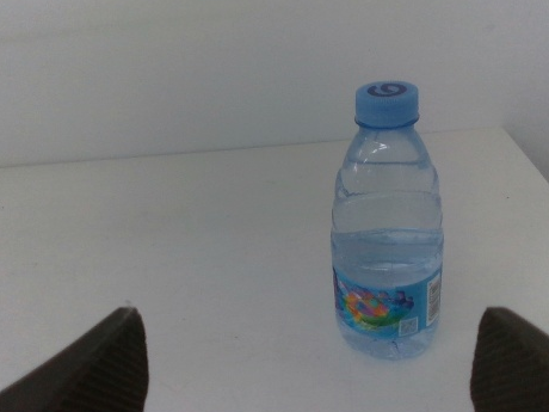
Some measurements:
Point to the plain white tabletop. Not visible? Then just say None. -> [139, 252]
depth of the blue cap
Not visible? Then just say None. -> 0.250 m
